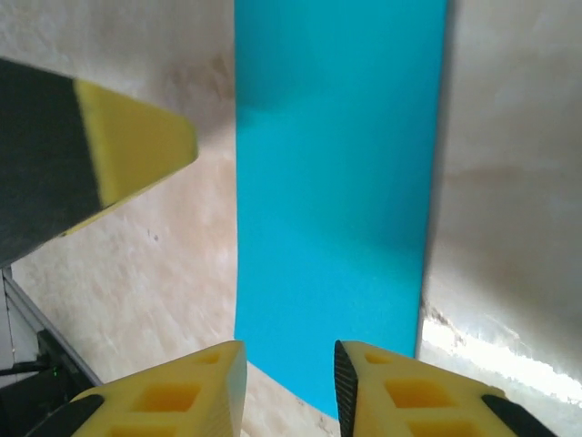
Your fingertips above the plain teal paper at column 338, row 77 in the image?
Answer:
No.
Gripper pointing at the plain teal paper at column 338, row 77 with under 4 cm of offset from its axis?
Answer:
No.
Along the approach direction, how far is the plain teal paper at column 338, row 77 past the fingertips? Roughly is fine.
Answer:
3 in.
